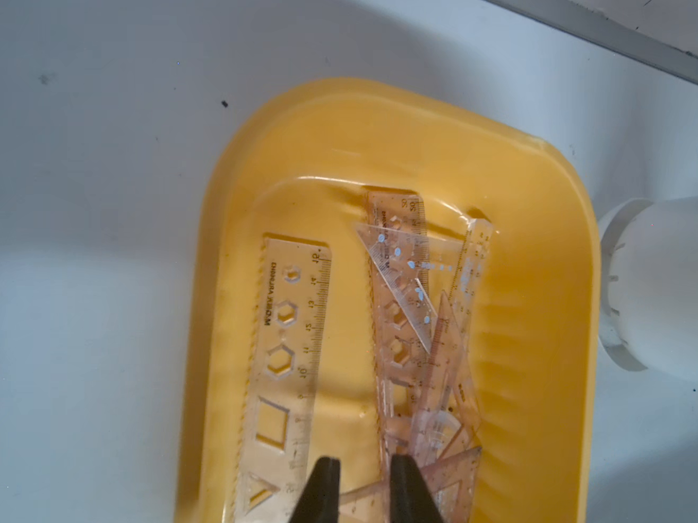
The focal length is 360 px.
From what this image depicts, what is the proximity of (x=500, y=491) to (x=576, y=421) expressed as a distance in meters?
0.06

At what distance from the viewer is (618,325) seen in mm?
223

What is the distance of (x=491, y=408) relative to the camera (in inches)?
7.54

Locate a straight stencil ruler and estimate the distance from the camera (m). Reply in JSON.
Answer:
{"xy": [289, 343], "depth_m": 0.166}

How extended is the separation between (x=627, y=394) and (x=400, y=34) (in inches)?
11.96

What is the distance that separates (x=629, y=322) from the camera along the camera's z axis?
215 millimetres

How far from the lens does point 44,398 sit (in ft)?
0.45

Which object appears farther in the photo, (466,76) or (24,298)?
(466,76)

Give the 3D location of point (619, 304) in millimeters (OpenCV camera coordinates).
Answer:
(174, 26, 220)

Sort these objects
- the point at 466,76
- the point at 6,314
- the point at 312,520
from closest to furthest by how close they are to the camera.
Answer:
the point at 312,520
the point at 6,314
the point at 466,76

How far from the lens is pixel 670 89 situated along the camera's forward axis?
0.29m

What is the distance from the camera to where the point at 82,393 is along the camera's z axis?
0.463 ft

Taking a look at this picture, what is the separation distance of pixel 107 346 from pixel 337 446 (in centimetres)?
10.9

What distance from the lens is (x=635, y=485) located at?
280mm

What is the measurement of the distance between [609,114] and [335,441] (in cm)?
28.9

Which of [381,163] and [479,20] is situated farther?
[479,20]

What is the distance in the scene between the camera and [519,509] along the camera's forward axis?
17.4 centimetres

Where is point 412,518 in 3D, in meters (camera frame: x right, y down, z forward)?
(0.013, 0.048, 0.070)
